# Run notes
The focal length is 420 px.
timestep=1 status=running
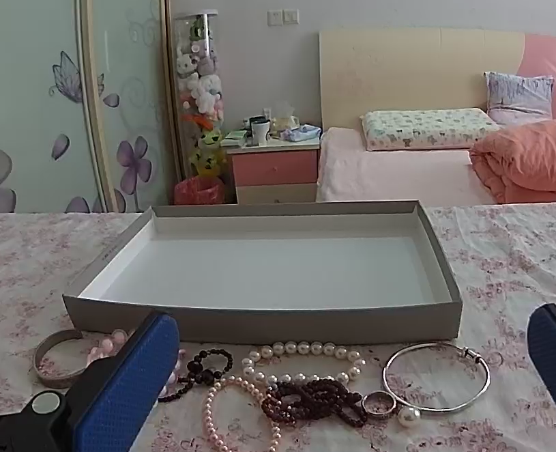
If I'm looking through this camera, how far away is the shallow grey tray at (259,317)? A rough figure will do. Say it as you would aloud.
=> twelve inches
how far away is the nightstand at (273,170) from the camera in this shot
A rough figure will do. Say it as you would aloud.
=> eighty-five inches
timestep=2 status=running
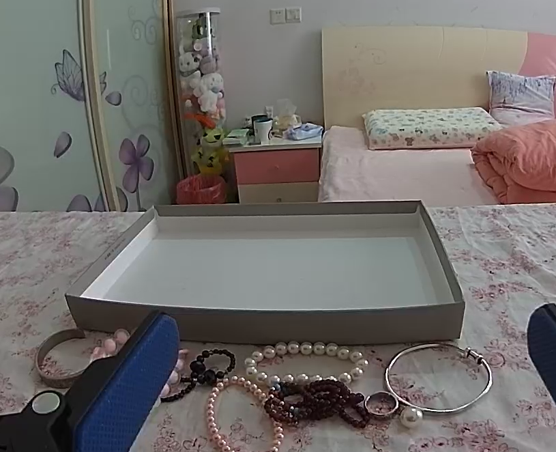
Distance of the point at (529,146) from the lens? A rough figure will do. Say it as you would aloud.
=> forty-four inches
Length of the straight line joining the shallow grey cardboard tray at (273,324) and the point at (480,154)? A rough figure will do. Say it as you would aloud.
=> fifty-nine inches
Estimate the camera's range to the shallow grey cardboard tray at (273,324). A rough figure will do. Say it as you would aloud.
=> twelve inches
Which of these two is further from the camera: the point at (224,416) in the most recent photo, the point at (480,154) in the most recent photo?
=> the point at (480,154) in the most recent photo
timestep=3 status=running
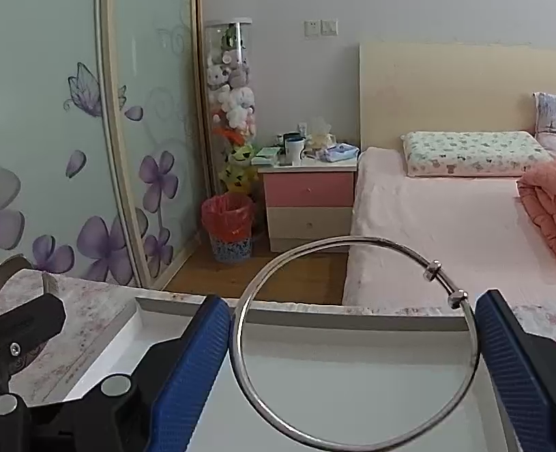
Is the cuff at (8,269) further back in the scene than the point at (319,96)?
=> no
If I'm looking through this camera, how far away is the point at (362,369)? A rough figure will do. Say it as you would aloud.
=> thirteen inches
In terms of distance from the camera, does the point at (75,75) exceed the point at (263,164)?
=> no
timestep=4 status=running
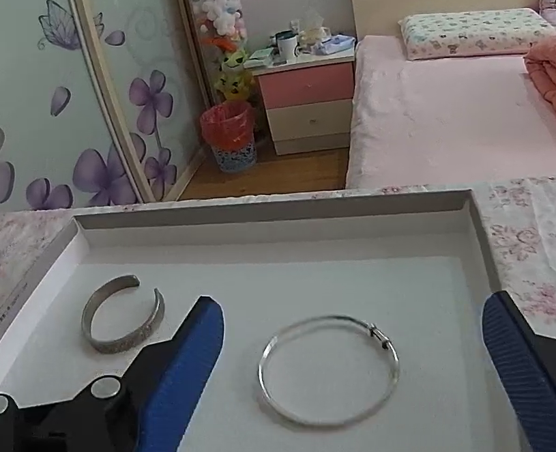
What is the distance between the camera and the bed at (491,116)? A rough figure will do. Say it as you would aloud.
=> forty-one inches
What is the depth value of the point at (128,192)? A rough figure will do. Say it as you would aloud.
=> sixty-six inches
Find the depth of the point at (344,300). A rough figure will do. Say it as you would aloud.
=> ten inches
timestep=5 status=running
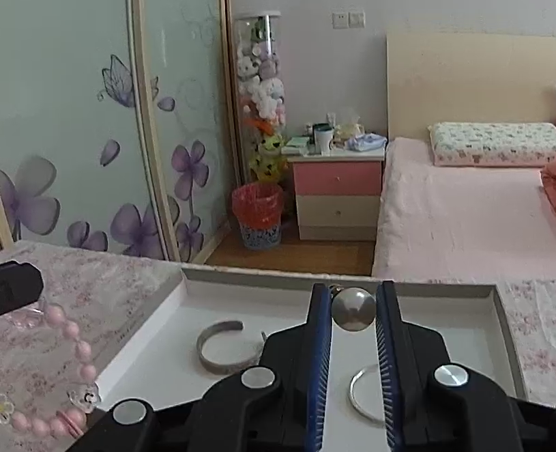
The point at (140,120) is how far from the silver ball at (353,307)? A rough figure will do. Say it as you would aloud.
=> sixty-five inches
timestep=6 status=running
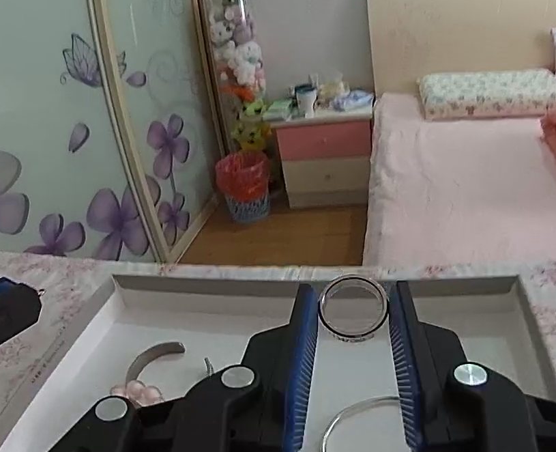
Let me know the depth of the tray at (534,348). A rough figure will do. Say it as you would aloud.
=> eight inches
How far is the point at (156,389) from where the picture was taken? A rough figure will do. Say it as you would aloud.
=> ten inches
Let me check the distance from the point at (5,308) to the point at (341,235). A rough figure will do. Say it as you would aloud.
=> sixty-eight inches
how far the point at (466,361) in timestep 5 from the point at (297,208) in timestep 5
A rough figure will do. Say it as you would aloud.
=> seventy-four inches
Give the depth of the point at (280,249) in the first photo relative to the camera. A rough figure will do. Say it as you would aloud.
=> eighteen inches
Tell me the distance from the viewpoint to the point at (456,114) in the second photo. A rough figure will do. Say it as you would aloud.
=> seventy-eight inches
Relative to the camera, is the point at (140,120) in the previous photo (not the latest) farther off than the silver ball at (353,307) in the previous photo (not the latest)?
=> yes
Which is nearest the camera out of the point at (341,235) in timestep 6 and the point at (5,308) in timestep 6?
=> the point at (5,308) in timestep 6
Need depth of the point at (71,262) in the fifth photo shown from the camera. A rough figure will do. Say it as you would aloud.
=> twenty-three inches
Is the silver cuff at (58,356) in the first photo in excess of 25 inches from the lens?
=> no
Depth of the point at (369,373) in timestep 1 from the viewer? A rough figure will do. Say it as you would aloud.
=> eleven inches
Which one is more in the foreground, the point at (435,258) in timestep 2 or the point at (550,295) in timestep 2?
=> the point at (550,295) in timestep 2
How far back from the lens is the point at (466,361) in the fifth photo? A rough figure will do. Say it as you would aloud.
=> thirteen inches
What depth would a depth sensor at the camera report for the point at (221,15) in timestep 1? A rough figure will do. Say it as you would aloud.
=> eighty-seven inches
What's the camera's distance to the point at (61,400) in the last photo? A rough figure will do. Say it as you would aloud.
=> eleven inches
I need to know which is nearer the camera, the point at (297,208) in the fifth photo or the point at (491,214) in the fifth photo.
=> the point at (491,214) in the fifth photo
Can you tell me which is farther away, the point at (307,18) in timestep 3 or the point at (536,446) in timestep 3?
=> the point at (307,18) in timestep 3
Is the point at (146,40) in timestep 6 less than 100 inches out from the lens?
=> yes
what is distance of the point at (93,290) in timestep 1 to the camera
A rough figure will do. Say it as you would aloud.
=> fifteen inches
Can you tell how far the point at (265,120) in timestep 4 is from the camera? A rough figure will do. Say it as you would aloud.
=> eighty-three inches
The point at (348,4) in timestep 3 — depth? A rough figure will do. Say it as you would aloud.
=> seventy-seven inches
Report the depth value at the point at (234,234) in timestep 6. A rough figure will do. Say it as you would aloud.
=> seventy-nine inches
